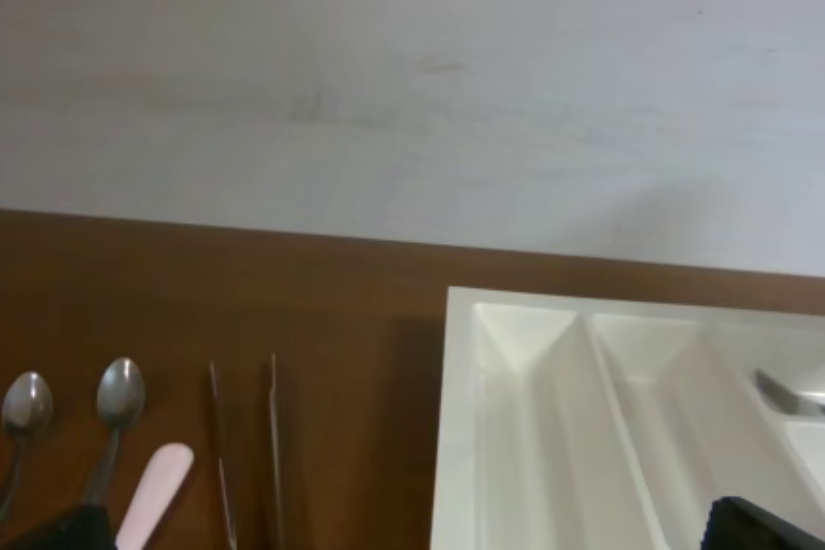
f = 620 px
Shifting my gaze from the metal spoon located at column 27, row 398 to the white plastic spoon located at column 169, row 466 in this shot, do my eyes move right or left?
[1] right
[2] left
1
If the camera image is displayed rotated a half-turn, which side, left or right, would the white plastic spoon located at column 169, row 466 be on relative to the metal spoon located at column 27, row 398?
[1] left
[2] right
1
